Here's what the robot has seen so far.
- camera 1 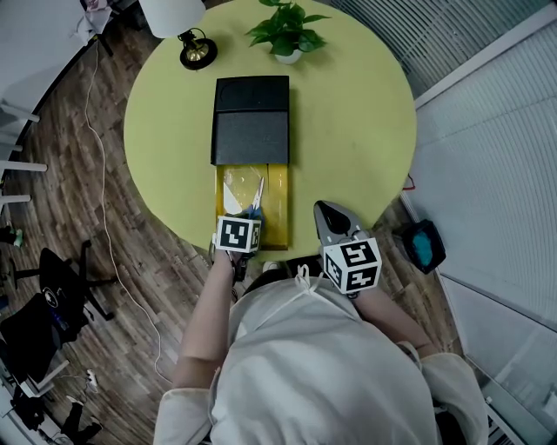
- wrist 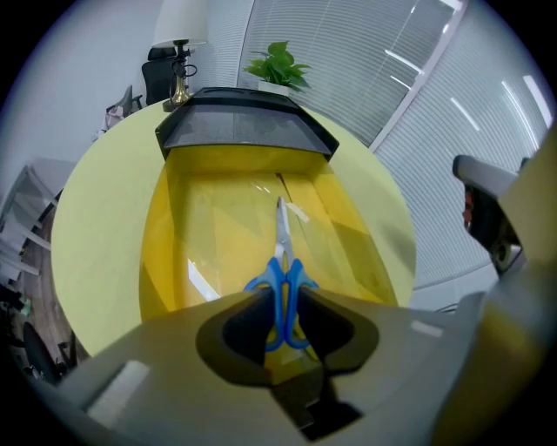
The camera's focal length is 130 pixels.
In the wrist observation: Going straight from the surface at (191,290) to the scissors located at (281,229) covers 4.2 inches.
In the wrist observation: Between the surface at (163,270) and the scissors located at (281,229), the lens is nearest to the surface at (163,270).
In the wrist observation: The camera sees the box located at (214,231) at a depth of 5.0 inches.
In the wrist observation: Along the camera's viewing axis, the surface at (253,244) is 5.1 inches out.
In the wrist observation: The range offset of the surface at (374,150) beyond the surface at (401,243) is 12.3 inches.
